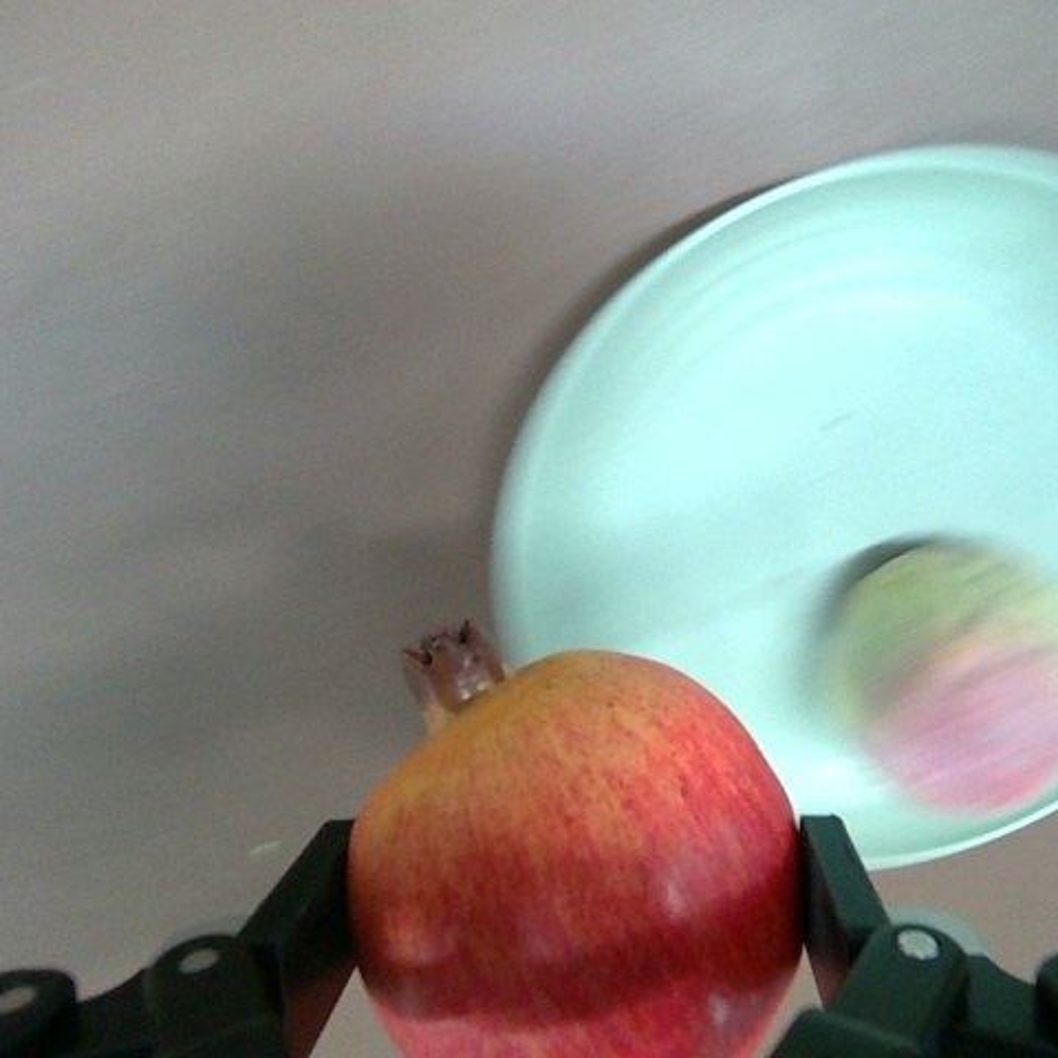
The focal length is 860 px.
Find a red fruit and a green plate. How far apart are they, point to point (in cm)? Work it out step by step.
Red fruit: at (574, 869), depth ≈ 12.3 cm
Green plate: at (979, 342), depth ≈ 24.4 cm
Offset in the image plane ≈ 14.9 cm
Depth offset = 24.4 - 12.3 = 12.1 cm
Total distance = √(offset in the image plane² + depth offset²) = √(14.9² + 12.1²) = 19.2 cm
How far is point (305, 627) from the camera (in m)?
0.27
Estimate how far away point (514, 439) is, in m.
0.25
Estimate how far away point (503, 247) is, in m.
0.23
